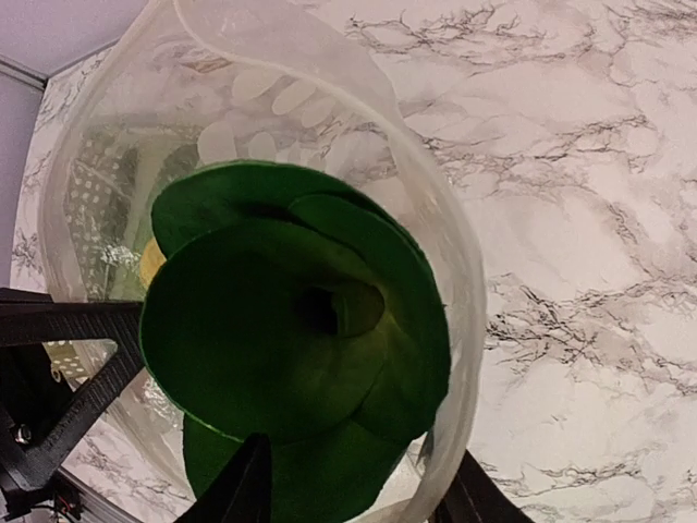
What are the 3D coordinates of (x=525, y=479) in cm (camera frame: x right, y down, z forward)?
(15.8, 18.8, 25.5)

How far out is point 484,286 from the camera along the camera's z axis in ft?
0.93

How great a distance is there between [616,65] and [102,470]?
784mm

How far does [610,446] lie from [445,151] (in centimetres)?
29.4

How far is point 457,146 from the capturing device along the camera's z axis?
0.30m

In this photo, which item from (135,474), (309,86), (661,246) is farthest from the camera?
(135,474)

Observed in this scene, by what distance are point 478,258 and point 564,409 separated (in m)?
0.15

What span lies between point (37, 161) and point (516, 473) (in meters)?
0.82

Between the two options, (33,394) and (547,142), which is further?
(547,142)

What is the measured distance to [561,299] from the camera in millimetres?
262

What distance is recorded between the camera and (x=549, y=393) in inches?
10.15

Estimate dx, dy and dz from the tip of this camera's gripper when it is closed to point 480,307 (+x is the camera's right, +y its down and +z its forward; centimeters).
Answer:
(11.1, -1.3, 18.9)

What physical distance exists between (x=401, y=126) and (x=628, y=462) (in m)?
0.36

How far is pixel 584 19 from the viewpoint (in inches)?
10.36

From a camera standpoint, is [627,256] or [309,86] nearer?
[627,256]

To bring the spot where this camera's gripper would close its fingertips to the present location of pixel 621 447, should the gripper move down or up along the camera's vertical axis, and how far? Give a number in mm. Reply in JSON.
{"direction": "down", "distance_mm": 110}

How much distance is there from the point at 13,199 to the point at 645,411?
0.99 meters

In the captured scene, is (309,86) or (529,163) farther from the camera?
(309,86)

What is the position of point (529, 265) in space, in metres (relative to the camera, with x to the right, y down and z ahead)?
(0.151, 0.005, 0.273)

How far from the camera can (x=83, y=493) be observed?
0.42 metres

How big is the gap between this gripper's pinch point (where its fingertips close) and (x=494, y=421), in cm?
23.1

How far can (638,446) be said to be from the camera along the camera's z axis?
0.738ft

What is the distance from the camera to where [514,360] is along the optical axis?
0.27 meters

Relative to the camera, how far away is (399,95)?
1.037 ft

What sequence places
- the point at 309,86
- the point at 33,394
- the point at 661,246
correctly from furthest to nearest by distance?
the point at 309,86
the point at 661,246
the point at 33,394

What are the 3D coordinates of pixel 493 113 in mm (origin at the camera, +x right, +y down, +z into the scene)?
(133, -124, 289)

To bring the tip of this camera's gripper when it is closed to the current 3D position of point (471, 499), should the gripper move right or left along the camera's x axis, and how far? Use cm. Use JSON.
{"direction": "right", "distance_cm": 2.4}
